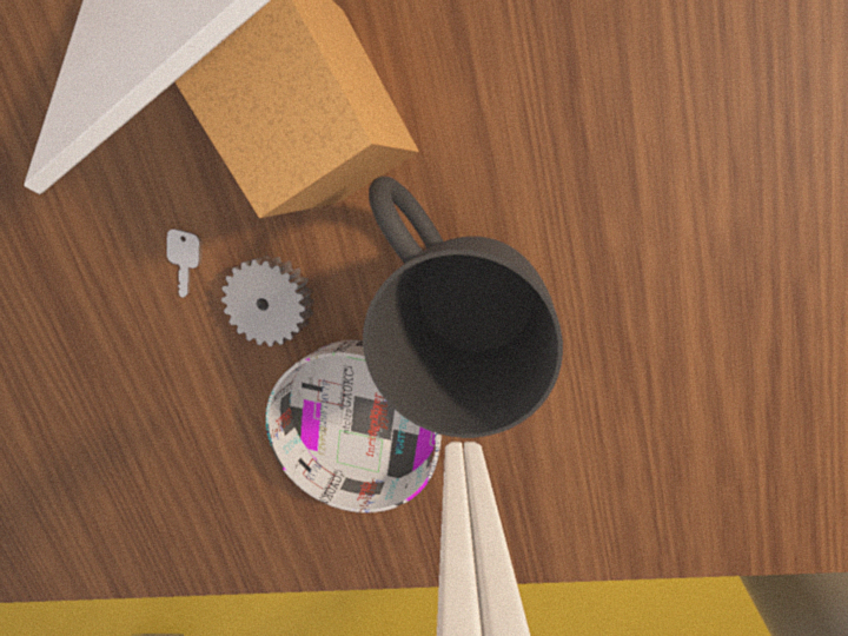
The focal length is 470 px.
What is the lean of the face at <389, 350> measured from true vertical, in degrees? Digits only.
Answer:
2
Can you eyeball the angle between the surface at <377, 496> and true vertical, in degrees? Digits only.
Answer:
4
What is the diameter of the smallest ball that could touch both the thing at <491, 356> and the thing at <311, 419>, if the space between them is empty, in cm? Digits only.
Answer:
2
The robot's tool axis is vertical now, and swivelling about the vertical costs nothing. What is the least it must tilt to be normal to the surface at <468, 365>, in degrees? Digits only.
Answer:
82
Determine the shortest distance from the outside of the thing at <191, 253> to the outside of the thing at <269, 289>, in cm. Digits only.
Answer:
3
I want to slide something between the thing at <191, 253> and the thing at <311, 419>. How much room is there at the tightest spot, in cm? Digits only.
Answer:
9
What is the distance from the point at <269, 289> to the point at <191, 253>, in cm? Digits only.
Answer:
6
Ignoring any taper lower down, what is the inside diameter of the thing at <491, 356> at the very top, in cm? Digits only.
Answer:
8
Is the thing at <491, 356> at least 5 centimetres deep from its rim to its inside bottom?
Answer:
Yes
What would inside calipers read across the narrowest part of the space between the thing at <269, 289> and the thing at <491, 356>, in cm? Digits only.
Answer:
7
